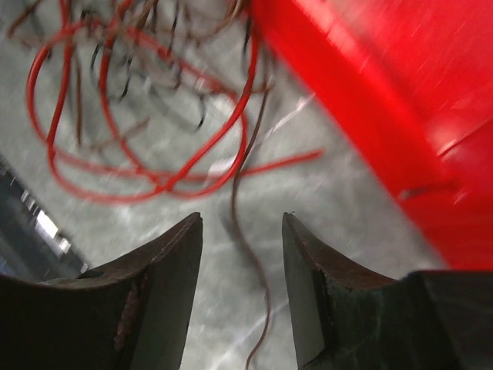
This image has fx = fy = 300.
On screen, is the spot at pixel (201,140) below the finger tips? no
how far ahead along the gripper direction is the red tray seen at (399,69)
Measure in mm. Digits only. 38
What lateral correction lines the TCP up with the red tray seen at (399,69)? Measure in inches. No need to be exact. 3 to the right
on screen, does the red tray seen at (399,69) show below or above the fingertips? above
